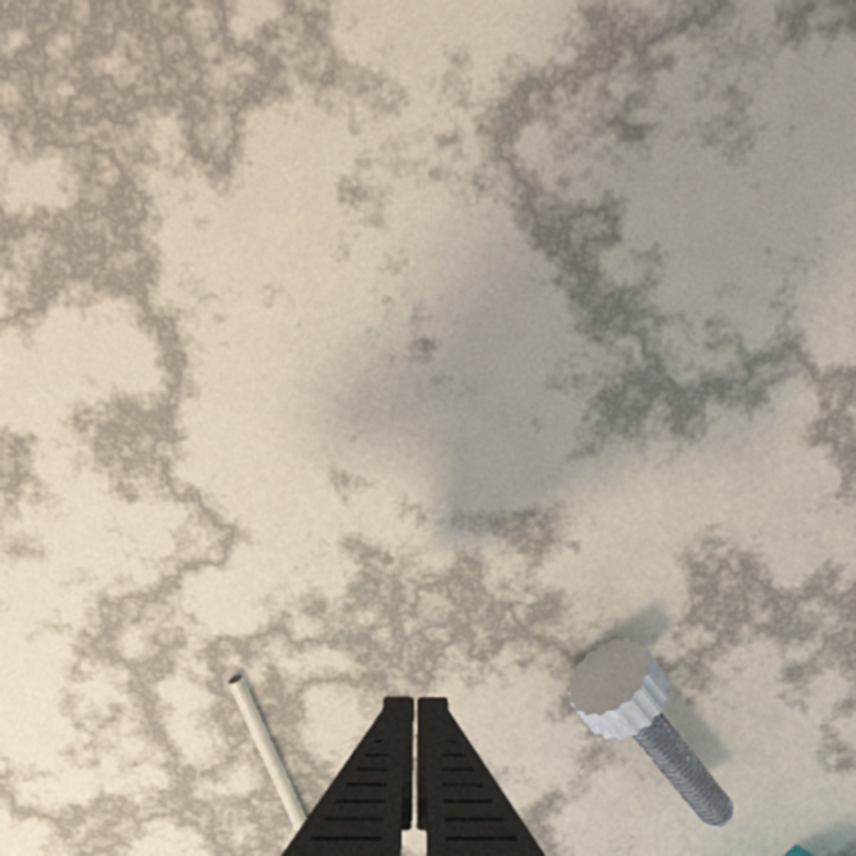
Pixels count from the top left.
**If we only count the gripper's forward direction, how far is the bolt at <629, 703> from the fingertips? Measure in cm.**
About 2cm.

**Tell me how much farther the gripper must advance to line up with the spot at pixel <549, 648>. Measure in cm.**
About 5cm, forward only.

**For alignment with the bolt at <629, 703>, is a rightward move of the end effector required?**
Yes

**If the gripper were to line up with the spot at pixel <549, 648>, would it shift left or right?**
That's right.

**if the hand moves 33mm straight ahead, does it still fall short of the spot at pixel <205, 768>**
Yes

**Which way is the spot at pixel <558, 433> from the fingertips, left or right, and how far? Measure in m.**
About 0.04m right.

